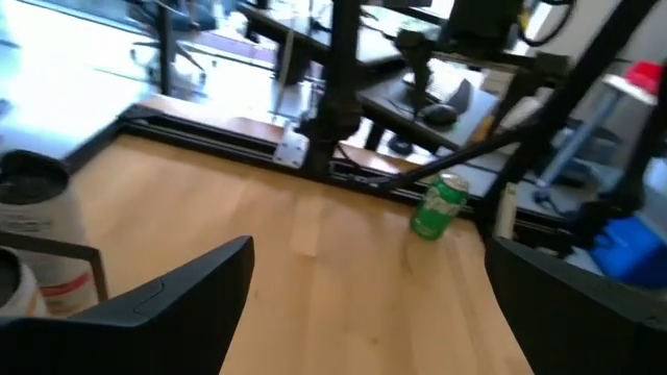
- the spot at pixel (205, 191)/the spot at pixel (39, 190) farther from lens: The spot at pixel (205, 191).
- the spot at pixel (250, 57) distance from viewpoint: 3233 mm.
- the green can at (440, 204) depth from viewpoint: 564 mm.
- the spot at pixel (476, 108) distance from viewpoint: 1089 mm.
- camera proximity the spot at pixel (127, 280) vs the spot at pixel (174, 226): The spot at pixel (127, 280).
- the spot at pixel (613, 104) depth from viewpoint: 2287 mm.
